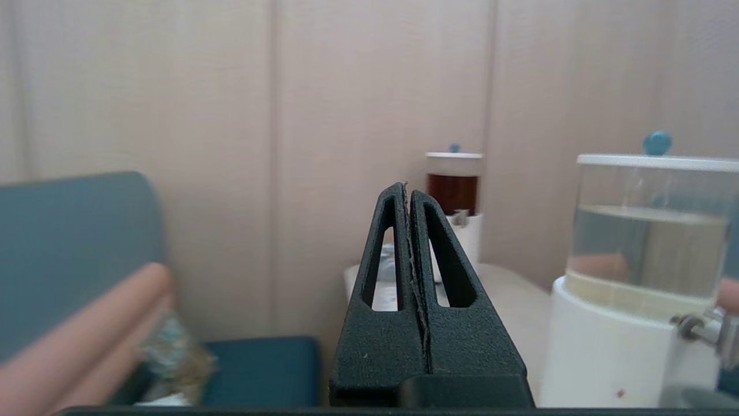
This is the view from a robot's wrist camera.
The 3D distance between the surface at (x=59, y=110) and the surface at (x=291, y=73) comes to 2.6 feet.
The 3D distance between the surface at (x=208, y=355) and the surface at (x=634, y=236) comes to 4.2 feet.
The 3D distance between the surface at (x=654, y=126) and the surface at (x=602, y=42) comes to 1.5 feet.
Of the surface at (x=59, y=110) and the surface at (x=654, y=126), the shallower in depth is the surface at (x=59, y=110).
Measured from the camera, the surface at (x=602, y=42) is 5.2 feet away.
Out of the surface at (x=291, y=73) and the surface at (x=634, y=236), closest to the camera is the surface at (x=634, y=236).
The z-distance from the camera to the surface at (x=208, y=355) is 4.2 feet.
